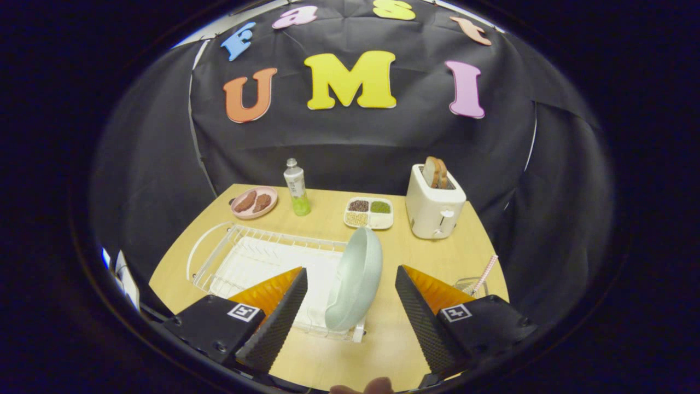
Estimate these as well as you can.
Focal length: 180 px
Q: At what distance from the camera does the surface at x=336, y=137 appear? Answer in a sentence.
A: The camera is separated from the surface at x=336, y=137 by 27.1 in.
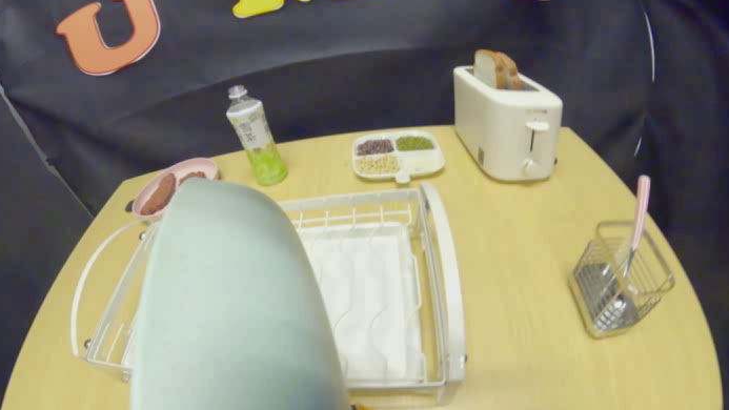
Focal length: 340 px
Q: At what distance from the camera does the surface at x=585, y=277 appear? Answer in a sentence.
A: The camera is separated from the surface at x=585, y=277 by 13.1 in.
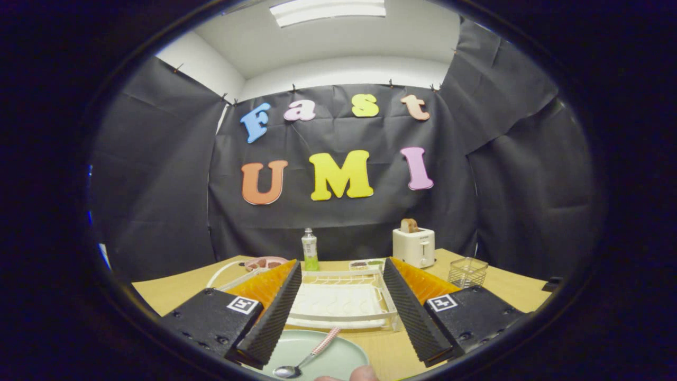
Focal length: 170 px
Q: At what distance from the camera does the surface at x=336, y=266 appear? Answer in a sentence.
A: The camera is separated from the surface at x=336, y=266 by 26.3 in.
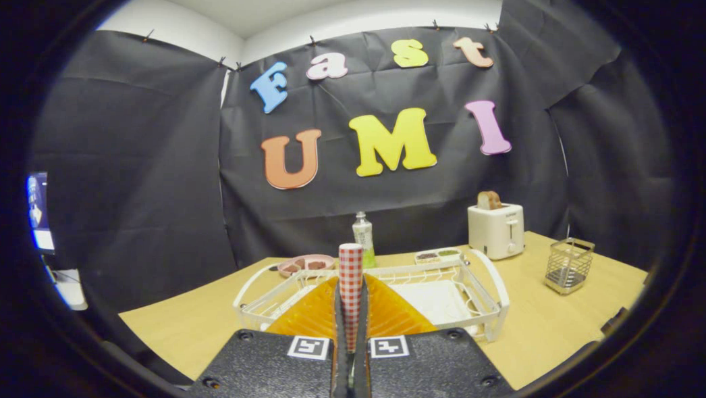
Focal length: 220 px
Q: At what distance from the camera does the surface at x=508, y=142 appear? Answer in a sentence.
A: The camera is separated from the surface at x=508, y=142 by 31.6 in.
